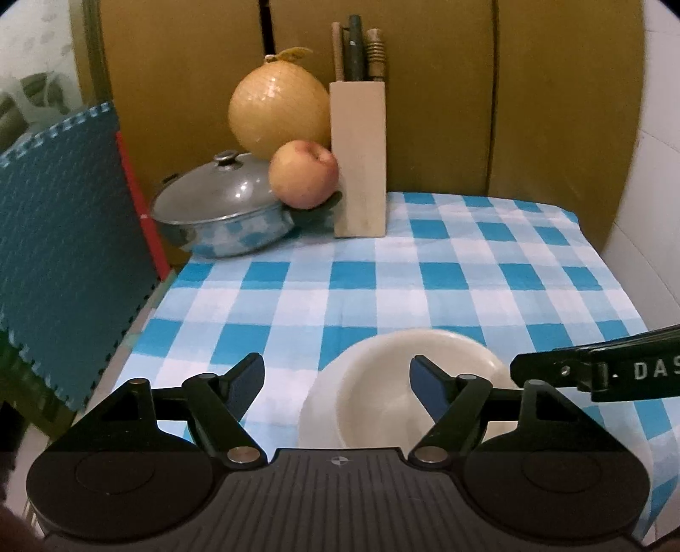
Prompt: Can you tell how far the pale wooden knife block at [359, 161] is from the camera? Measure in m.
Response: It's 0.40 meters away.

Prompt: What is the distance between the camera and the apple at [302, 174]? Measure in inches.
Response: Looks like 13 inches.

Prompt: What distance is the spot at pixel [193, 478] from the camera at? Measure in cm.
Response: It's roughly 5 centimeters from the lens.

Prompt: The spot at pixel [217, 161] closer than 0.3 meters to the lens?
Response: No.

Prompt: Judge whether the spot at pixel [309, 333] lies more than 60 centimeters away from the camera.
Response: No.

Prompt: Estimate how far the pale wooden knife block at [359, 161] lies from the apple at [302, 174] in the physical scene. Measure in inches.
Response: Looks like 4 inches.

